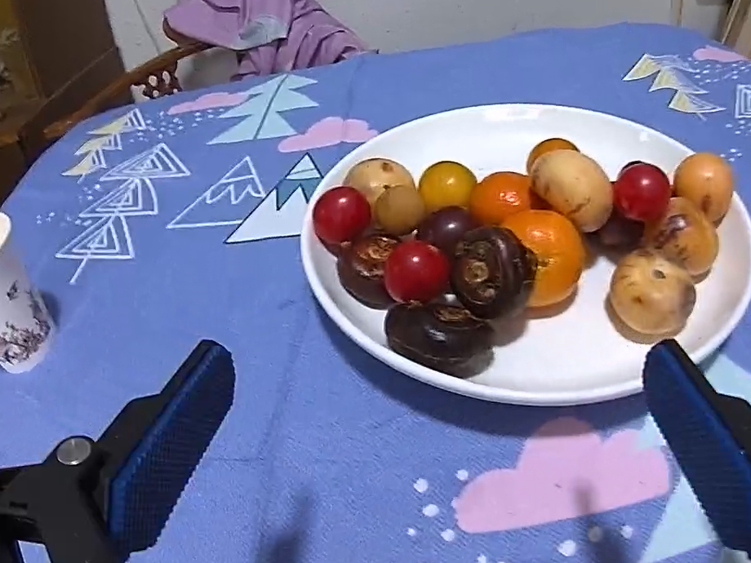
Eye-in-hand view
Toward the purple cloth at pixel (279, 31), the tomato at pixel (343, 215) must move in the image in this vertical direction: up.
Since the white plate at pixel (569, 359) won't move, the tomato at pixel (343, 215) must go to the right in the image to meet it.
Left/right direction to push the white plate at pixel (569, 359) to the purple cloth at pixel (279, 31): left.
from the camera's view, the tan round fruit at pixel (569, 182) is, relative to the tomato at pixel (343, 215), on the right.
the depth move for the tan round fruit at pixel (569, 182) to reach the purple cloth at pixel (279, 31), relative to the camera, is farther
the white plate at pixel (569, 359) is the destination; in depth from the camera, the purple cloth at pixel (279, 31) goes closer
